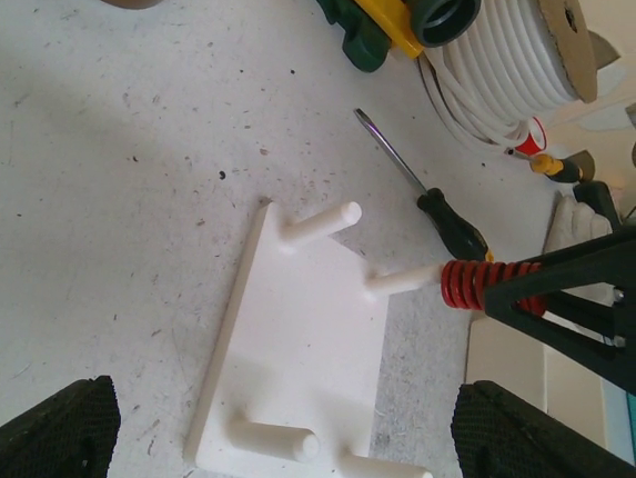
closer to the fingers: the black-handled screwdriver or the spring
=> spring
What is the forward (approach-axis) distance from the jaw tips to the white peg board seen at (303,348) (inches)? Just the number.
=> 5.6
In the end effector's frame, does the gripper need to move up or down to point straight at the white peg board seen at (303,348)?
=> down
